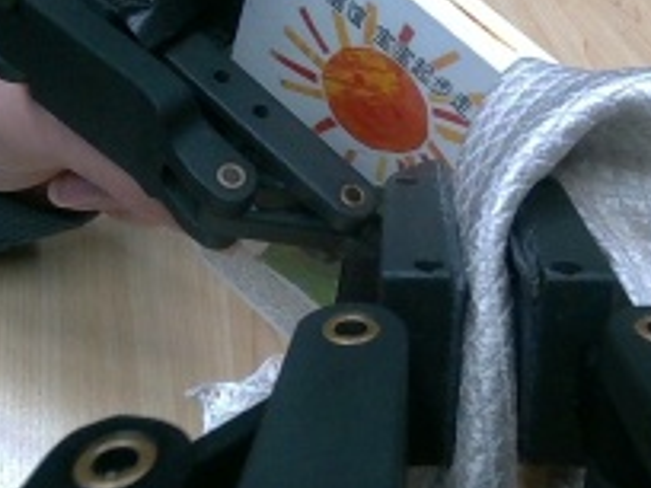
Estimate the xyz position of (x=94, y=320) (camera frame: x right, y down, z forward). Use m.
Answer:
(-0.085, 0.028, 0.271)

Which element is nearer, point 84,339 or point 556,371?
point 556,371

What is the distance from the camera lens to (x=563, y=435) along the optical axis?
0.079 meters

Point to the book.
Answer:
(368, 74)

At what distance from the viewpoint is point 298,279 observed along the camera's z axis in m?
0.179

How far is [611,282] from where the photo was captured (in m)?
0.073

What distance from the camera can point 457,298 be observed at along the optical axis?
0.252ft

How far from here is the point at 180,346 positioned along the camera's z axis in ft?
0.873

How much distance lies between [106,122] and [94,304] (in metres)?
0.150

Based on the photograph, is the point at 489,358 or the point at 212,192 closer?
the point at 489,358

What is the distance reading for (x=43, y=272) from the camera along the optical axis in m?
0.282

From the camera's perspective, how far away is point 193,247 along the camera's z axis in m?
0.292

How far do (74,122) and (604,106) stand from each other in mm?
106

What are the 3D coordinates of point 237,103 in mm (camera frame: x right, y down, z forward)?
(-17, -29, 142)

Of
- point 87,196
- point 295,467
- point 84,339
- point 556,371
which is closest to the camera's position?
point 295,467

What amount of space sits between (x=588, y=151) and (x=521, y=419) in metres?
0.038

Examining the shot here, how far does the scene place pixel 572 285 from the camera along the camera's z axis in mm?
73
